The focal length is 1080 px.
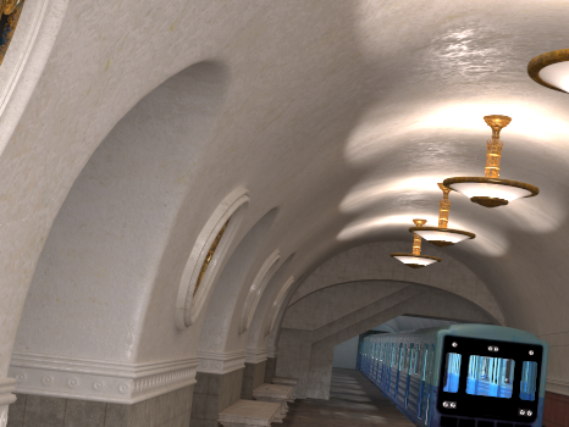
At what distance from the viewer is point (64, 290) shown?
23.0 feet

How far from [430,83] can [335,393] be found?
2265cm

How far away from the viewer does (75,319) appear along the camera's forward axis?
699cm

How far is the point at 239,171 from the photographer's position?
811 cm

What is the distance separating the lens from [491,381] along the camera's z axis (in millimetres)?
20116

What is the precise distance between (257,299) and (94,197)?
8378 millimetres

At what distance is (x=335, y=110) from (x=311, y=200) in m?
4.46

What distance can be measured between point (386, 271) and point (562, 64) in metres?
19.4

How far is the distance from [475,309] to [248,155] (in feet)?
67.6

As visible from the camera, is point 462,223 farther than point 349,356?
No

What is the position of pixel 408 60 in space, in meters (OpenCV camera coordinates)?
(0.97, -1.20, 8.45)

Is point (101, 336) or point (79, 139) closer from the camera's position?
point (79, 139)

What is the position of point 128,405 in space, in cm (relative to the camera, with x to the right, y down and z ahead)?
(-97, 121, 691)

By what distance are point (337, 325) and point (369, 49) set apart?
19.8m

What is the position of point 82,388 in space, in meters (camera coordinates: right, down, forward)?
(-1.26, 1.10, 6.94)

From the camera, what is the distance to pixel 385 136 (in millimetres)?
11561

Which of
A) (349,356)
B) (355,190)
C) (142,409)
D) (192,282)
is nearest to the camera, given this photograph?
(142,409)

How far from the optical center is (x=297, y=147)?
939cm

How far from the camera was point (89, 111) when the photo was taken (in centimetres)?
420

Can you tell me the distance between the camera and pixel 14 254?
3.98 meters

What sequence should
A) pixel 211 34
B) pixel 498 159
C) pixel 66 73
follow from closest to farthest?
pixel 66 73
pixel 211 34
pixel 498 159

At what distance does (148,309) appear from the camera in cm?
706

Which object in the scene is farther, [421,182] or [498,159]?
[421,182]
